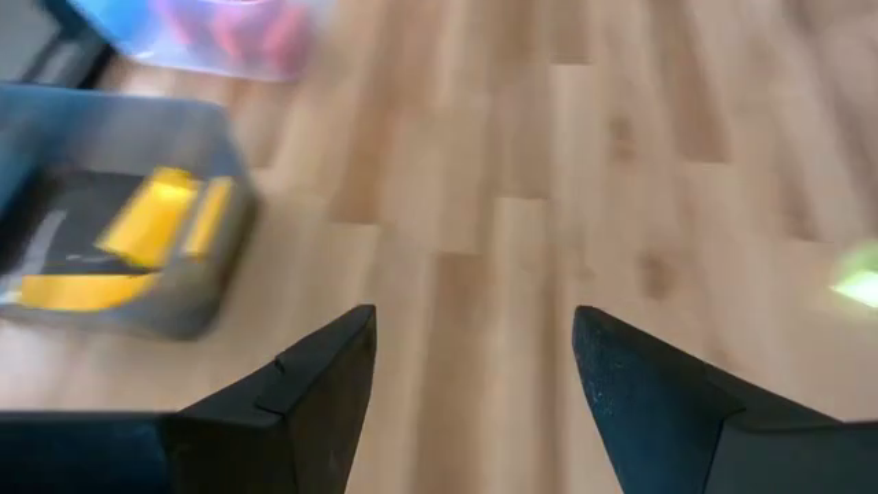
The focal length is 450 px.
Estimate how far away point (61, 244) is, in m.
0.320
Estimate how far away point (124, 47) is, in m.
0.392
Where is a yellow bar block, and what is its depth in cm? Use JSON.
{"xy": [139, 235], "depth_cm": 30.1}
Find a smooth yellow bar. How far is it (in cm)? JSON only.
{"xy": [214, 205], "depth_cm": 26.5}
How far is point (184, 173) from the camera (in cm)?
32.4
